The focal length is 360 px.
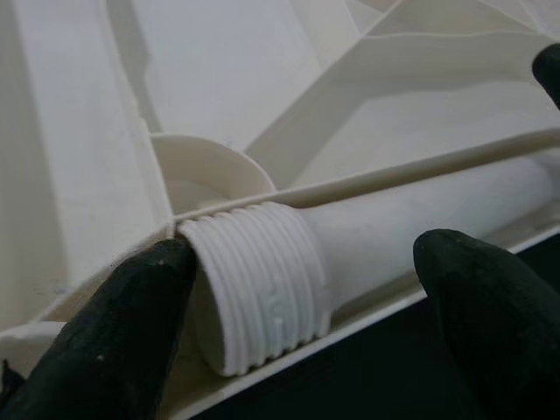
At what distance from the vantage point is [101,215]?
0.14 metres

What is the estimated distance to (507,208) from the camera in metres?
0.16

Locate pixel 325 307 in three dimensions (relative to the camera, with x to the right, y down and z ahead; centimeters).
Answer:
(1.2, 2.8, 9.9)

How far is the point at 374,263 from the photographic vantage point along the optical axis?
118 mm

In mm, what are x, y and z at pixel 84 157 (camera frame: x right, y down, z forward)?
(-81, -21, 146)

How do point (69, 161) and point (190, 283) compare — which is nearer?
point (190, 283)

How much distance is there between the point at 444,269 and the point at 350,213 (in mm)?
43

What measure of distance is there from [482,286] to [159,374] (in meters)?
0.07

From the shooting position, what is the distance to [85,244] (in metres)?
0.13

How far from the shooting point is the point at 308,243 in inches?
3.89

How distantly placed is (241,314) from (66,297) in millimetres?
47

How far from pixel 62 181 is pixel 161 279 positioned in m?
0.09

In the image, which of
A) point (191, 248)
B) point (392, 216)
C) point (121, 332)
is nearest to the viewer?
point (121, 332)

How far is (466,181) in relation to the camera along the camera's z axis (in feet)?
0.49

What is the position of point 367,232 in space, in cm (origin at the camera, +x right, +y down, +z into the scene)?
(2.8, 0.8, 11.9)

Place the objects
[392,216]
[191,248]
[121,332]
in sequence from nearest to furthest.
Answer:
[121,332] → [191,248] → [392,216]

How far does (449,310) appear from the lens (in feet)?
0.26

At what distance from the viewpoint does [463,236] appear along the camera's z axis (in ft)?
0.29

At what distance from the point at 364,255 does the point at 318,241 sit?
2.1cm

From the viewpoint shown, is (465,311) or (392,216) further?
(392,216)

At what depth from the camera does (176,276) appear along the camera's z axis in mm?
80

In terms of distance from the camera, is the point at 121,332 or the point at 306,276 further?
the point at 306,276

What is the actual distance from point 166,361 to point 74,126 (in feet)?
0.39
